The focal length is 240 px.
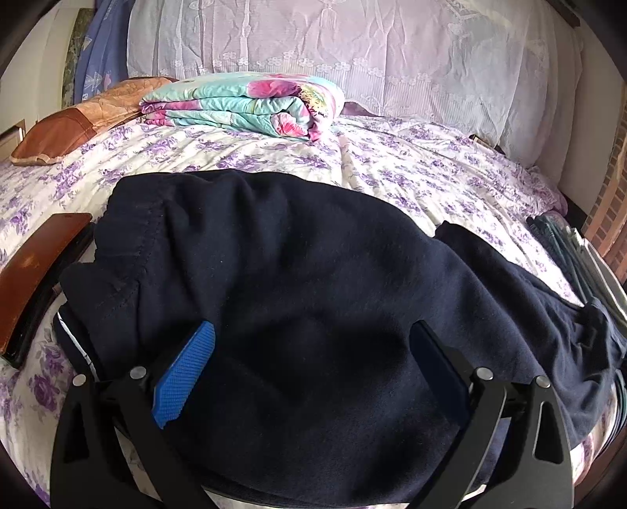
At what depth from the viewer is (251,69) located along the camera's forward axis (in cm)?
62.8

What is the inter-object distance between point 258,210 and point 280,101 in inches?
13.59

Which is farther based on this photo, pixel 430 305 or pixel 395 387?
pixel 430 305

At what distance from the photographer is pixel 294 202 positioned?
0.142 meters

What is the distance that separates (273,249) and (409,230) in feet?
0.268

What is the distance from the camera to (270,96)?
36.9 cm

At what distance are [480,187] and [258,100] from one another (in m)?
0.590

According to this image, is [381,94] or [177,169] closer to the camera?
[177,169]

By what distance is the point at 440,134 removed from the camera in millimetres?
607

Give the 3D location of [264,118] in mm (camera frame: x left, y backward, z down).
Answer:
(83, -376, -249)

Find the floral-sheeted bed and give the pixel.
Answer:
(431, 172)

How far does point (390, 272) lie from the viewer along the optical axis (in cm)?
12.8

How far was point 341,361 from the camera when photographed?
0.102 meters

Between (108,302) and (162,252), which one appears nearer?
(108,302)

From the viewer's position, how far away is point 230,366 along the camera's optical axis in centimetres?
9.6

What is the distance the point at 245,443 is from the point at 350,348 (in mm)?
64

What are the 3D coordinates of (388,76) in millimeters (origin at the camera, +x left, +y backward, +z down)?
(-253, -598, -596)

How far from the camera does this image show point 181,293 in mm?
105
